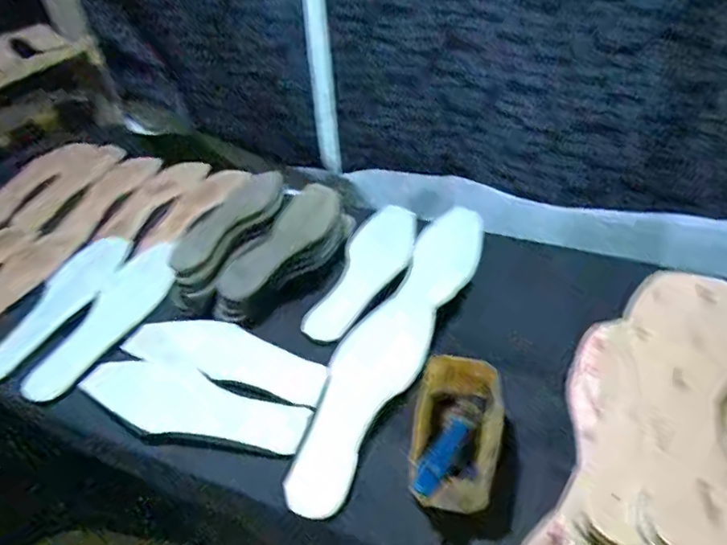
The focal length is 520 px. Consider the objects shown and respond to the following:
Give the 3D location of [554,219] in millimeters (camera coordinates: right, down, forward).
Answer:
(358, -99, 979)

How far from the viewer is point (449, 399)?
0.505 m

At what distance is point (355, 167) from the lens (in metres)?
1.032

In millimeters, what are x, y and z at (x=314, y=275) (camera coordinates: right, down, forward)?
(-68, 4, 715)

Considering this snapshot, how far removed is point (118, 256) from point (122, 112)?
1.734 feet

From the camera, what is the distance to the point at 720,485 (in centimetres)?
32.9

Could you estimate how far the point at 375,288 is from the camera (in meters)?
0.685

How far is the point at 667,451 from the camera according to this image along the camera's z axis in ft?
1.126

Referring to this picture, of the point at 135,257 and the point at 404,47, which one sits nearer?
the point at 135,257

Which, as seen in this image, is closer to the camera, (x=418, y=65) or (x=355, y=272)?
(x=355, y=272)

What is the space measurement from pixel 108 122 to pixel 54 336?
2.223 ft

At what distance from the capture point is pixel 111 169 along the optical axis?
0.982m

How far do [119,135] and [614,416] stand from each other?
46.12 inches

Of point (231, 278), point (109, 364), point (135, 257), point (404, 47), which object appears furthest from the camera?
point (404, 47)

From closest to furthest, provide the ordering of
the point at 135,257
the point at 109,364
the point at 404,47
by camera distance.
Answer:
the point at 109,364
the point at 135,257
the point at 404,47

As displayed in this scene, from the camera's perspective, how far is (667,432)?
35.0cm

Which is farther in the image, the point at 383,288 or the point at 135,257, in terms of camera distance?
the point at 135,257

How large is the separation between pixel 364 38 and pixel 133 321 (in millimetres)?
593

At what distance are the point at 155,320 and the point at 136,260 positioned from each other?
0.124m

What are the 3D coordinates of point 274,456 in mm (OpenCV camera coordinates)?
(-91, 188, 534)

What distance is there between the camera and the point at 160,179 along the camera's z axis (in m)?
0.916

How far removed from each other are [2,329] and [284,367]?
390 millimetres

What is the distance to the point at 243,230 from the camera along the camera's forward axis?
71.2 centimetres
